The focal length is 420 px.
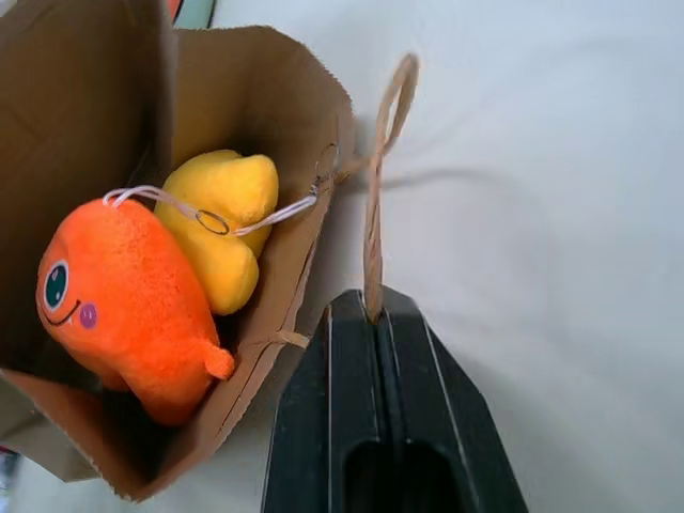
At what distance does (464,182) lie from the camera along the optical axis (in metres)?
0.157

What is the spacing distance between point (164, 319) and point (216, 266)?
0.105 ft

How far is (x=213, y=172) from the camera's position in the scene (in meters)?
0.196

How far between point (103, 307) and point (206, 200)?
0.064 meters

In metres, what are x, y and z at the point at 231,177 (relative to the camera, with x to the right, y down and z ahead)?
(-0.047, -0.036, 0.191)

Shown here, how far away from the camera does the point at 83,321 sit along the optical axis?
158 mm

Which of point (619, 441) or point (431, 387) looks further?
point (619, 441)

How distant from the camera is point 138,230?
0.541ft

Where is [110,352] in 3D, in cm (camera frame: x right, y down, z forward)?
(-8.4, 3.6, 15.7)

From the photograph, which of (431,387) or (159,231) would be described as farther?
(159,231)

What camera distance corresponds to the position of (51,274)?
16.7 cm

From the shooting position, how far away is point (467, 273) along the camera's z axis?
0.141 meters

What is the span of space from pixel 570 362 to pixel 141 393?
14.7 cm

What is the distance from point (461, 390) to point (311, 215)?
14.0 centimetres

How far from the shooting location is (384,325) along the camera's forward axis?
0.072 meters

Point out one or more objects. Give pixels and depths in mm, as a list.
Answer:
- orange plush [123, 305]: 157 mm
- yellow plush [226, 229]: 189 mm

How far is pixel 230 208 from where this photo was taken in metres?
0.191

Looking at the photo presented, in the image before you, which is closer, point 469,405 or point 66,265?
point 469,405
